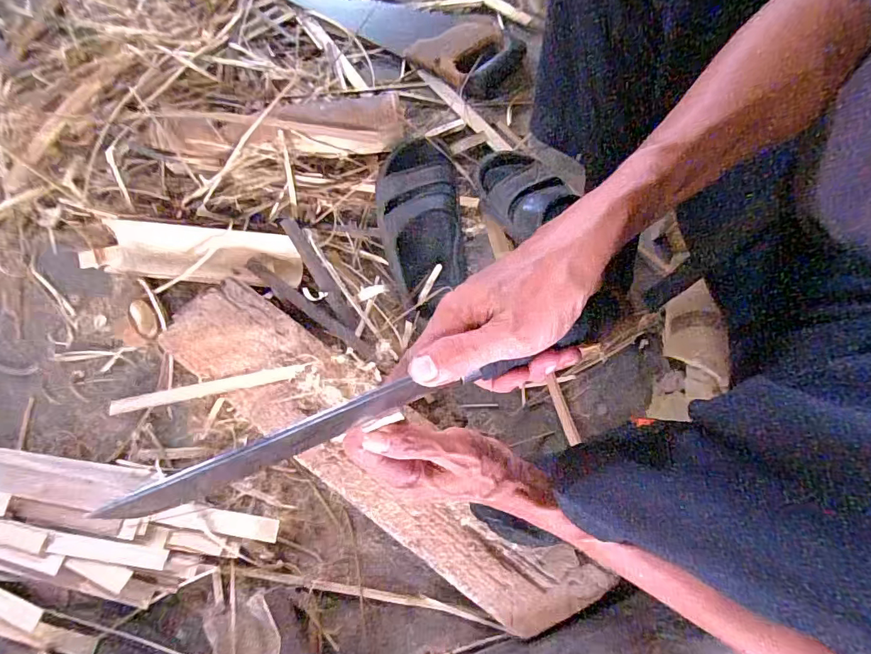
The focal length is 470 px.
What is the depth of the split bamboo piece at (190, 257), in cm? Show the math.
Opposite edges: (78, 252), (302, 275)
Real size: about 28.1 cm
Apparent size = sqrt((302 - 78)^2 + (275 - 252)^2) = 225 px
Depth = focal length * real size / apparent size = 470 * 28.1 / 225 = 58.7 cm
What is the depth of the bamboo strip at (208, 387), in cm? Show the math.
Opposite edges: (108, 409), (306, 368)
Real size: about 23.8 cm
Apparent size = sqrt((306 - 108)^2 + (409 - 368)^2) = 202 px
Depth = focal length * real size / apparent size = 470 * 23.8 / 202 = 55.4 cm
